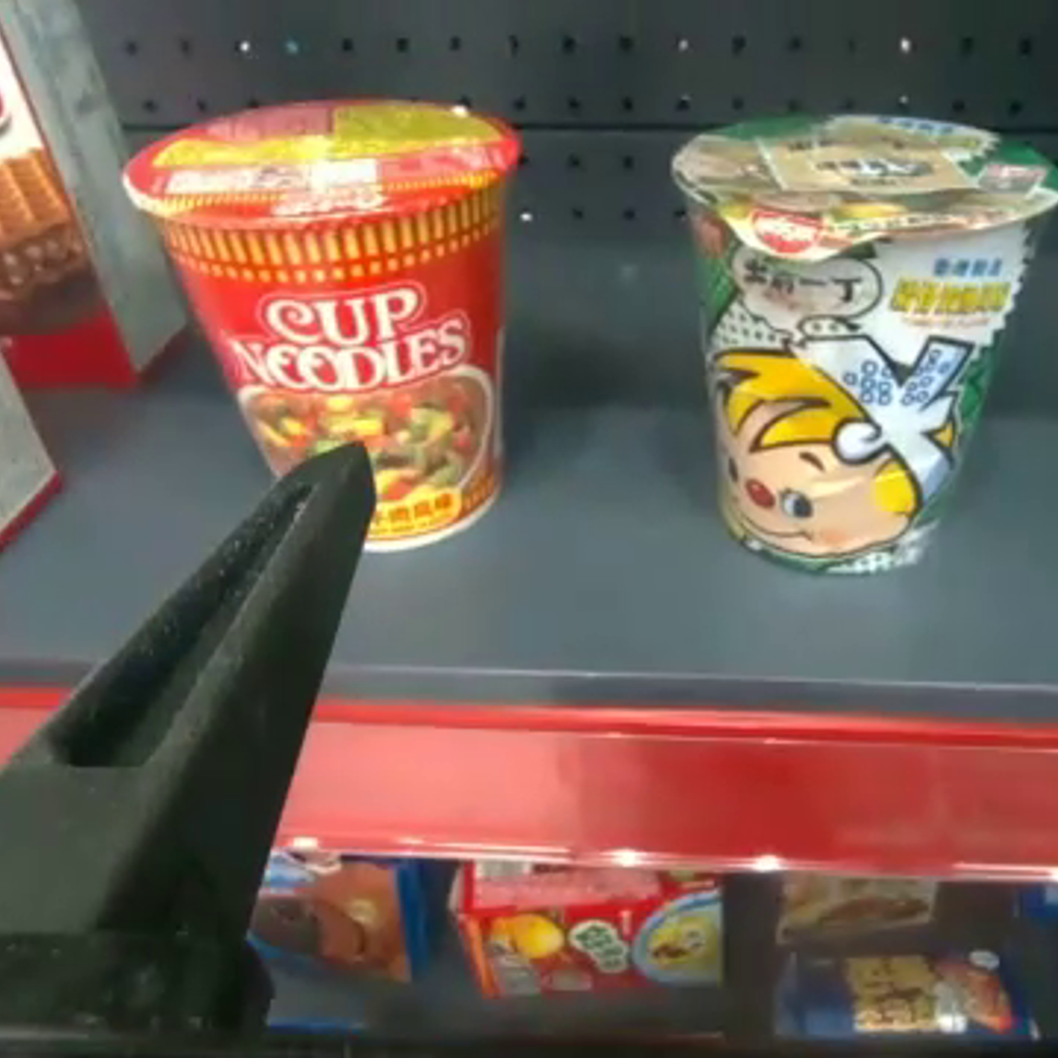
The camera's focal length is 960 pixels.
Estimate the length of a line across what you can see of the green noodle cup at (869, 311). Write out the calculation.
Actual size ≈ 12.3 cm
Edge pixels: (869, 116), (869, 571)
Size in the image = 571 - 116 = 455 px
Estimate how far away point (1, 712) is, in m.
0.240
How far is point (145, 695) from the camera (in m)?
0.085
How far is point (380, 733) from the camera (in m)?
0.237
